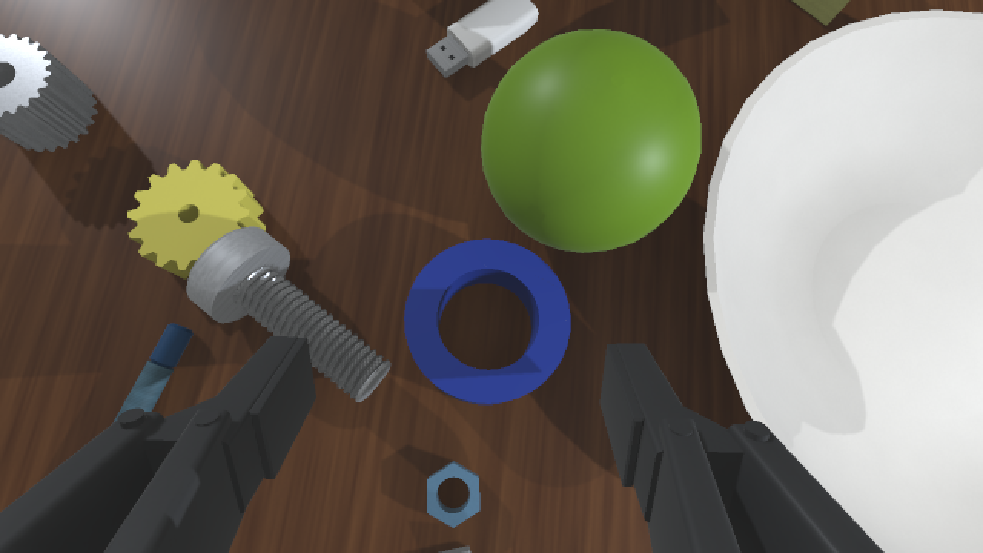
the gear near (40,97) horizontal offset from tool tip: Left: 139 millimeters
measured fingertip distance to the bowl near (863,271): 155 millimeters
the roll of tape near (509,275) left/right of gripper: Right
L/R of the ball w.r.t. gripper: Right
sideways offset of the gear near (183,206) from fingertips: Left: 92 millimeters
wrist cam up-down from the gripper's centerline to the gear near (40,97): Up: 64 millimeters
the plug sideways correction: Right: 4 millimeters
